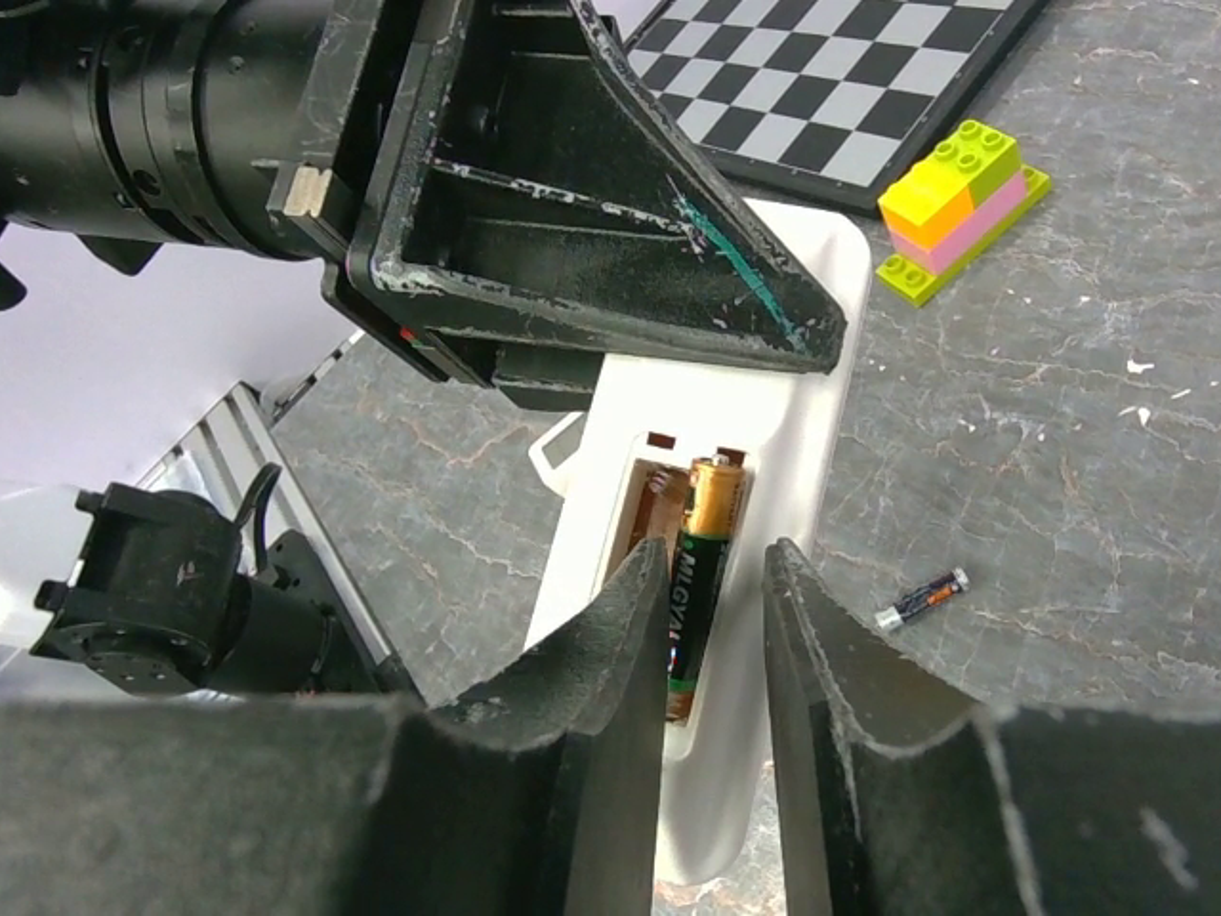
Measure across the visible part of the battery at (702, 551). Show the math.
Real size ≈ 4.7 cm
Edges: (669, 720), (722, 454)
Size in pixels = √((722 - 669)² + (720 - 454)²) = 271 px
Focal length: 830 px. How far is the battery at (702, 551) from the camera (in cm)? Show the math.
Distance from the camera = focal length · real size / size in pixels = 830 · 4.7 / 271 = 14.4 cm
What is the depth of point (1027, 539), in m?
0.347
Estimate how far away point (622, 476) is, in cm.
15.6
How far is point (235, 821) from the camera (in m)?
0.032
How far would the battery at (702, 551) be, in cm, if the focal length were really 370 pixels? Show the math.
Distance from the camera = focal length · real size / size in pixels = 370 · 4.7 / 271 = 6.4 cm
